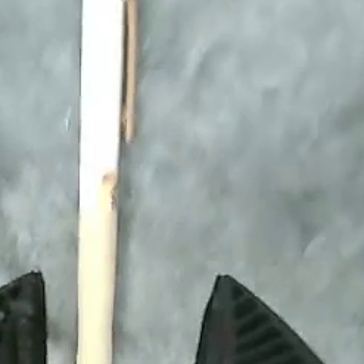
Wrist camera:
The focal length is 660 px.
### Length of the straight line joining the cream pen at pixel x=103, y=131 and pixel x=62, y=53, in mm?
24mm

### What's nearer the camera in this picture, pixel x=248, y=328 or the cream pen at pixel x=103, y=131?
Pixel x=248, y=328

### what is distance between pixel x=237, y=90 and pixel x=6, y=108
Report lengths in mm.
64mm

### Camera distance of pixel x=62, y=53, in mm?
177mm

